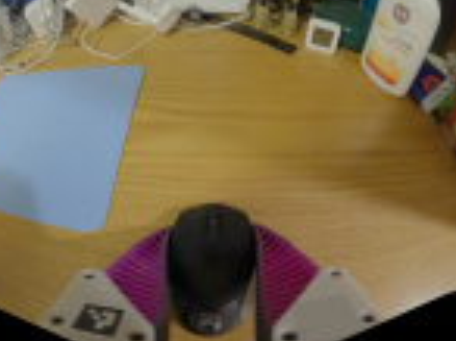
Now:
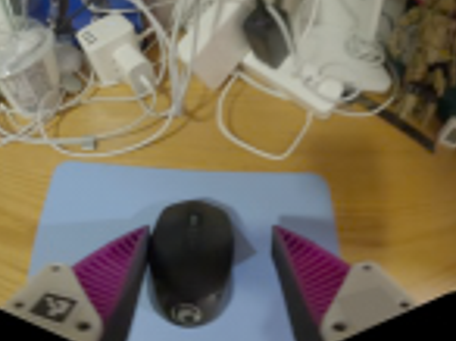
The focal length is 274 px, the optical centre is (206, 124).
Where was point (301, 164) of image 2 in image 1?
[130, 60]
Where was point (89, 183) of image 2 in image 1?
[10, 85]
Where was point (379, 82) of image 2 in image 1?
[237, 5]
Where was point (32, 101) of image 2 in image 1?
out of view
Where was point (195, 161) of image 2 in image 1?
[66, 65]
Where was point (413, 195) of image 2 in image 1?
[238, 81]
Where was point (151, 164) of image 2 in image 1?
[43, 70]
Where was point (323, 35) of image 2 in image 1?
out of view
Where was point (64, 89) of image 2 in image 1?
[14, 42]
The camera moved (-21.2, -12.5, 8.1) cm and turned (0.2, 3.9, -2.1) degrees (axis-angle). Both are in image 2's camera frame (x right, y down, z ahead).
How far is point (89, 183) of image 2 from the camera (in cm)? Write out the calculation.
Match in image 1: (10, 85)
Lens distortion: too large to triangulate
Estimated depth: about 23.4 cm
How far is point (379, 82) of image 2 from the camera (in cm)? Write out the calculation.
Match in image 1: (237, 5)
Lens distortion: too large to triangulate
Estimated depth: about 32.0 cm
